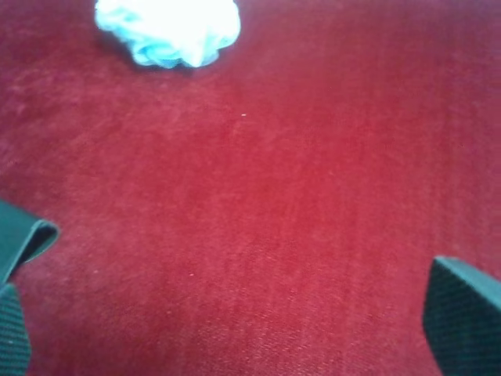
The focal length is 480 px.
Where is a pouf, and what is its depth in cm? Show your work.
Location: (168, 27)
Endpoints: (113, 34), (239, 34)
Apparent size = 239 - 113 = 126 px
True size: about 12.5 cm
Depth = focal length * true size / apparent size = 480 * 12.5 / 126 = 47.6 cm
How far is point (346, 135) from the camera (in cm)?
46.2
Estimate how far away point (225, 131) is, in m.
0.468
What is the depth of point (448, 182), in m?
0.431
